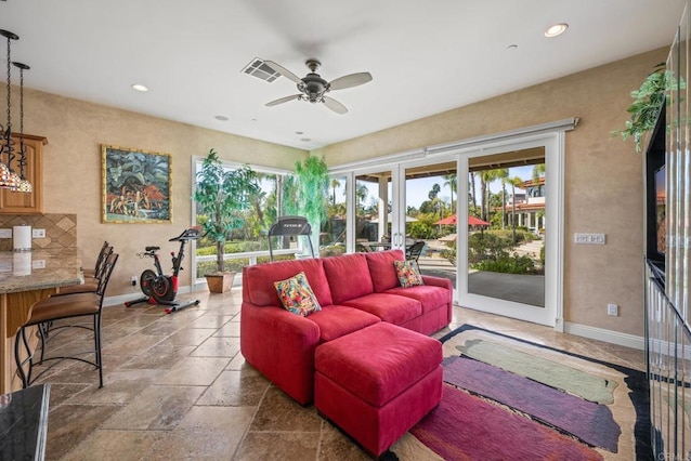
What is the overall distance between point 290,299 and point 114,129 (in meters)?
4.38

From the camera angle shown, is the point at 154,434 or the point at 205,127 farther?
the point at 205,127

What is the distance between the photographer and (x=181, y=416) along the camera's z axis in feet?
6.48

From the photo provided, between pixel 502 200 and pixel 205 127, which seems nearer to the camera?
pixel 502 200

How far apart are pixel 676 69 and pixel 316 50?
2736 millimetres

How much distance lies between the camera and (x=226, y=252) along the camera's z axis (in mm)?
5862

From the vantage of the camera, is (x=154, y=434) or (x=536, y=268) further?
(x=536, y=268)

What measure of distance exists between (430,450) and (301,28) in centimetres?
348

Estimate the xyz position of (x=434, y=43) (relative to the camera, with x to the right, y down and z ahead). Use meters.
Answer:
(0.90, -1.88, 2.82)

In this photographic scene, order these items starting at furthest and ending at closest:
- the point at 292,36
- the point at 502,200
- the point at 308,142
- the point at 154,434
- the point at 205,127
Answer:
1. the point at 308,142
2. the point at 205,127
3. the point at 502,200
4. the point at 292,36
5. the point at 154,434

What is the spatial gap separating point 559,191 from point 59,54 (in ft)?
19.5

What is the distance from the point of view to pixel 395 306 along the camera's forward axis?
2.81 metres

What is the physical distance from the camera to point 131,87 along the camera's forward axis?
375 cm

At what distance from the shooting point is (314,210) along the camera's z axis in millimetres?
6429

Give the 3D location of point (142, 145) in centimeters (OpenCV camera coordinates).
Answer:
(-341, -143, 471)

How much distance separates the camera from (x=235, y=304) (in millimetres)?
4535

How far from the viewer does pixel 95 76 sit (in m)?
3.48

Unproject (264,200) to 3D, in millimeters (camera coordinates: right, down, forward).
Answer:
(-1855, -686, 6449)

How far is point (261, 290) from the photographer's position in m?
2.52

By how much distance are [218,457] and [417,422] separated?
4.13 feet

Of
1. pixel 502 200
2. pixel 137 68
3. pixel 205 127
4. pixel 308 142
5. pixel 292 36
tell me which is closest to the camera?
pixel 292 36

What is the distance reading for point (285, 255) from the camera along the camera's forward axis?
684cm

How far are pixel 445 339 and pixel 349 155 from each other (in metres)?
4.27
